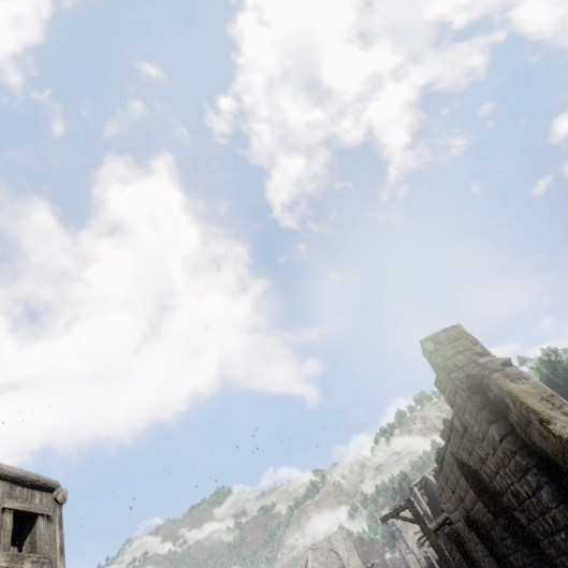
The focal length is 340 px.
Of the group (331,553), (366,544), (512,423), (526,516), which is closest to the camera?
(512,423)

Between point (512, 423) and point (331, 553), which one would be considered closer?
point (512, 423)

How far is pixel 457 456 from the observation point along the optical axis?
1136 centimetres

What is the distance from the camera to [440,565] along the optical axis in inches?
2211

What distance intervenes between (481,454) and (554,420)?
429cm

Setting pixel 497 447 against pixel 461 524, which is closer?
pixel 497 447

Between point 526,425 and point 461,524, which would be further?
point 461,524

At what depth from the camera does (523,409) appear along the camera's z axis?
6760 mm

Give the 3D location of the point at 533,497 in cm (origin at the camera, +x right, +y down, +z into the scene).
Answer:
(567, 490, 739)

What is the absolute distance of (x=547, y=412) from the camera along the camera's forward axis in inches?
252

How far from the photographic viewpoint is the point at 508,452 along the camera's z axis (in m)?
7.56

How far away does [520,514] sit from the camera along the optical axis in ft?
30.1

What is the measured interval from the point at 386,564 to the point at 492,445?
71.9 meters

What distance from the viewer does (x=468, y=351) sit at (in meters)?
8.99

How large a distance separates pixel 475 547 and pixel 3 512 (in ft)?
58.6

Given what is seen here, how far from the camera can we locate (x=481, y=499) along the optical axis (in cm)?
1142

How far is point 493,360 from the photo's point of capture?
7731 mm

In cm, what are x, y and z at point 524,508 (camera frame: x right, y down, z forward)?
(650, 611, 877)

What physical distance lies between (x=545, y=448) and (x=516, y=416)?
730 mm

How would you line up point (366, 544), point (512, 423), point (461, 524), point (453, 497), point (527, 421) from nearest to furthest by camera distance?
point (527, 421)
point (512, 423)
point (453, 497)
point (461, 524)
point (366, 544)

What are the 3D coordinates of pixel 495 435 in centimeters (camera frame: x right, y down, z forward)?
(492, 356, 765)

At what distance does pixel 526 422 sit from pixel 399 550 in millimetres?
73440

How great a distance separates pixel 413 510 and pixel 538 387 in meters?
9.10
